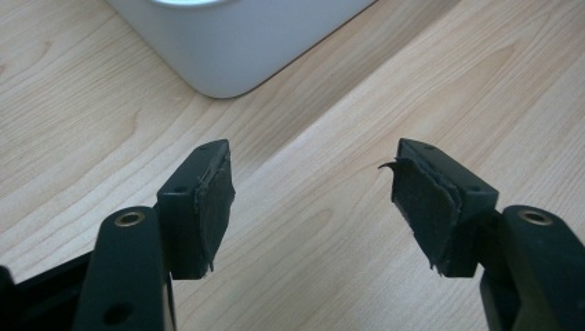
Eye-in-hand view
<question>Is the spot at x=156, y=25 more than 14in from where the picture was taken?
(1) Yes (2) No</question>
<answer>2</answer>
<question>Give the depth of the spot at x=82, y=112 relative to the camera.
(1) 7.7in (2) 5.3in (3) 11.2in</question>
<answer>1</answer>
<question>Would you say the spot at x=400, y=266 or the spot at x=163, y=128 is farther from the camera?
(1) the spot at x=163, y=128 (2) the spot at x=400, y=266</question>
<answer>1</answer>
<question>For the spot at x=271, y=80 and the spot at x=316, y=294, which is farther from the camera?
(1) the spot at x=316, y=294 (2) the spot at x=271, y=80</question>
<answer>2</answer>
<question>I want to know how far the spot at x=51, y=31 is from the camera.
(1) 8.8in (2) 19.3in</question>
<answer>1</answer>
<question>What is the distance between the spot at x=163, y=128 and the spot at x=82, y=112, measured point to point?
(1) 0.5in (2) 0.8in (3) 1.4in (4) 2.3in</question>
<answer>4</answer>
